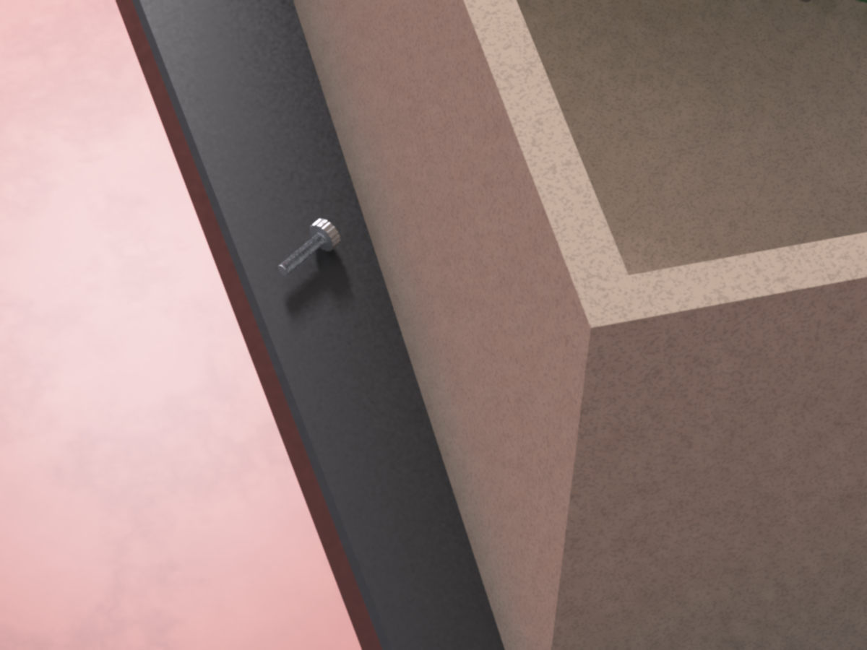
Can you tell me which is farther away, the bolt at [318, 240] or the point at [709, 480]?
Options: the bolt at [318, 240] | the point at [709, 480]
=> the bolt at [318, 240]
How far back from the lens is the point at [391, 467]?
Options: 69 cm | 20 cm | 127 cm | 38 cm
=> 69 cm
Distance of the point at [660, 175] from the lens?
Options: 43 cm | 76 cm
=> 76 cm
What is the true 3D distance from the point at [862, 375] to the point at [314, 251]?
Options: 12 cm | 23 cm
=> 23 cm
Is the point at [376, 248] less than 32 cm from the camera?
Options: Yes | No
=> No
